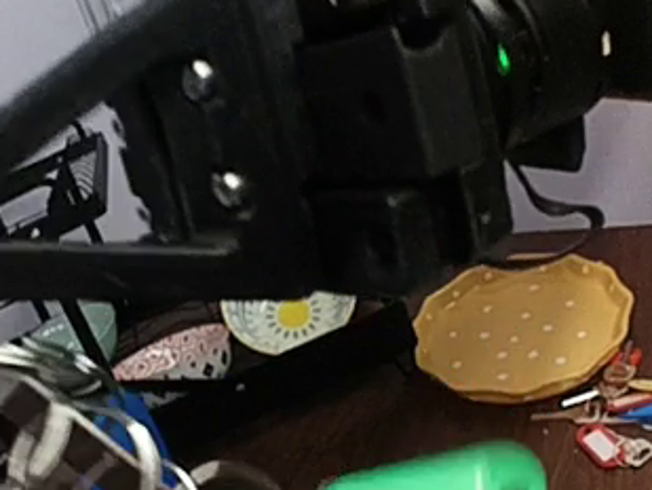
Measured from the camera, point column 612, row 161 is 69.8 centimeters away.
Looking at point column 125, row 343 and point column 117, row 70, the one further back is point column 125, row 343.
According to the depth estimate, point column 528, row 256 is 67.0 centimeters from the camera.
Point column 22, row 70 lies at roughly 80.7 centimeters from the camera.
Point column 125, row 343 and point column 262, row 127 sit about 69.4 centimeters from each other.
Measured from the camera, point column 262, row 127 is 12.8 centimeters away.
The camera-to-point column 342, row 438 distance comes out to 56.2 centimeters.
